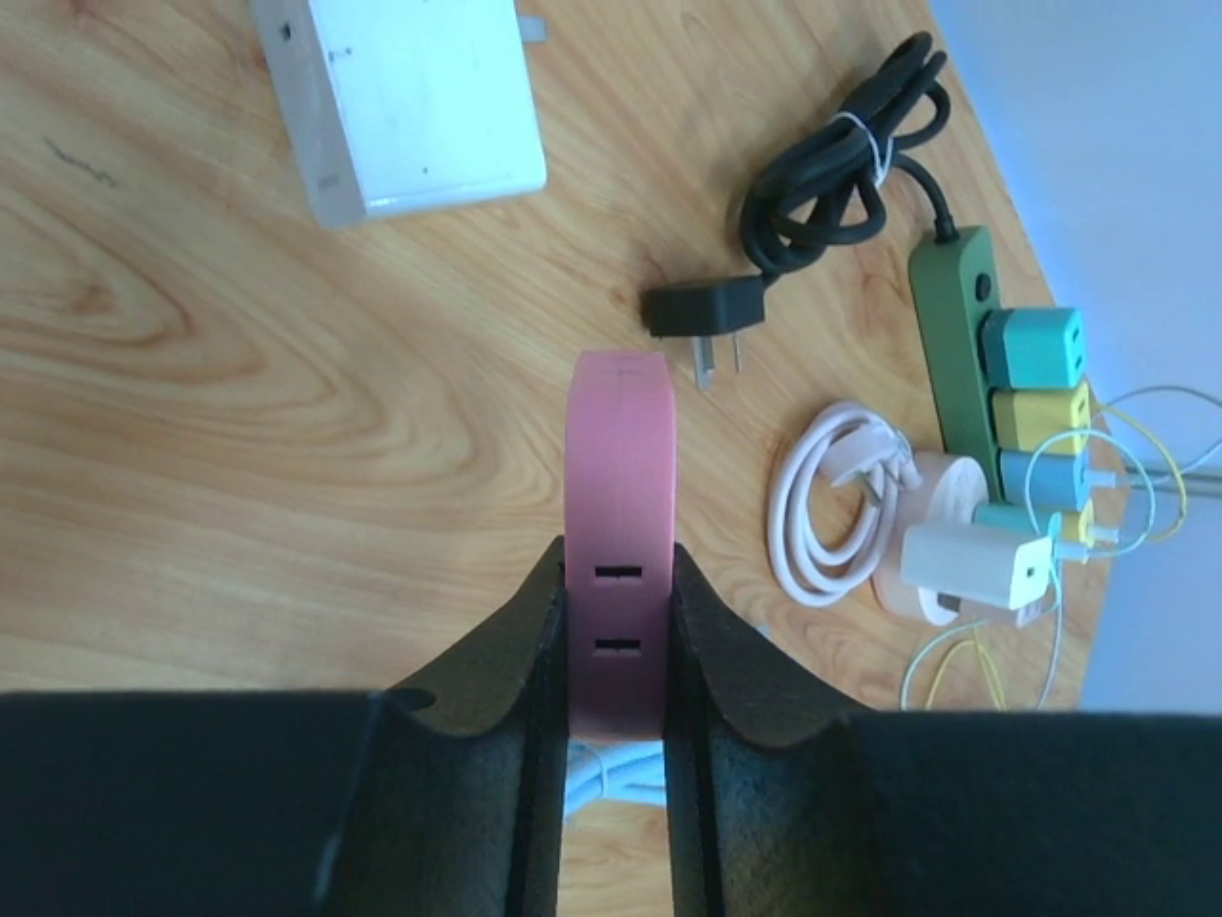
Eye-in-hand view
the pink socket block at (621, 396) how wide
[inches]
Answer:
0.6 in.
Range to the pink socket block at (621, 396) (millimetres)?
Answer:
115 mm.
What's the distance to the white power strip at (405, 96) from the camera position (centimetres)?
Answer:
16.9 cm.
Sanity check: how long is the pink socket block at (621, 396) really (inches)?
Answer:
2.5 in.
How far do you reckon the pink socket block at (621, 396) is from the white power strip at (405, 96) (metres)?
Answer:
0.104 m.
